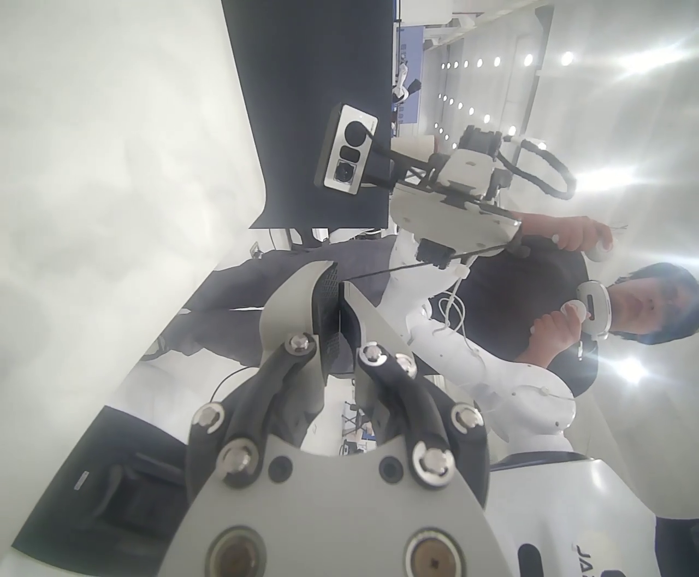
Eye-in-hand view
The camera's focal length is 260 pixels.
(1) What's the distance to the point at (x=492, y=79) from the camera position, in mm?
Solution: Estimated at 5303 mm.
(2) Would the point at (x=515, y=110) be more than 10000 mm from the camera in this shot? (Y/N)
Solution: N
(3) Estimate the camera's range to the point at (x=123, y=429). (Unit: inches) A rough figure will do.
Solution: It's about 23 in away.
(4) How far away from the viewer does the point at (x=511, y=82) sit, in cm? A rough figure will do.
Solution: 489 cm.
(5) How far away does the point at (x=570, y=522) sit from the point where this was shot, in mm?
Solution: The camera is 259 mm from the point at (x=570, y=522).
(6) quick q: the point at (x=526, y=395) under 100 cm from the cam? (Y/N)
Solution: Y
